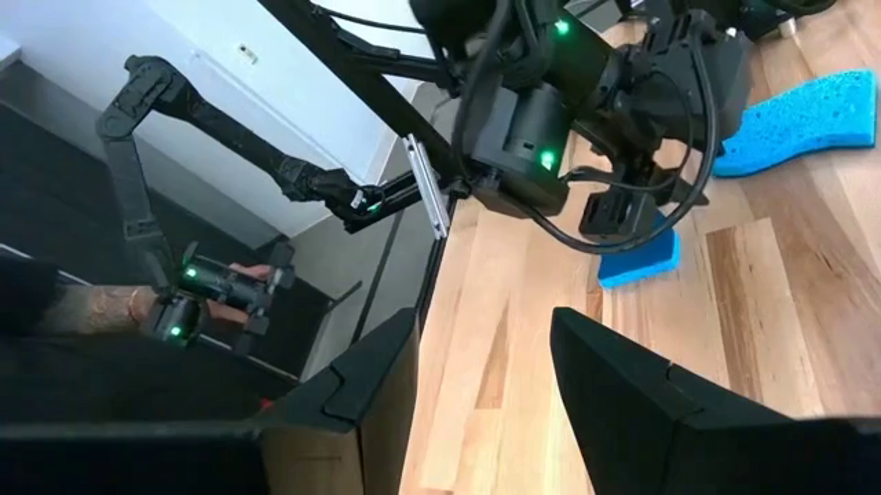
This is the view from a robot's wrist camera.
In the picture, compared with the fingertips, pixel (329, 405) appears lower.
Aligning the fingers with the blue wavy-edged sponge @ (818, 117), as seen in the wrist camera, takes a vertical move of 3cm up.
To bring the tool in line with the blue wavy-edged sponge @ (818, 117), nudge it right.
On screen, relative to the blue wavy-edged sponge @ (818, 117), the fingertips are lower.
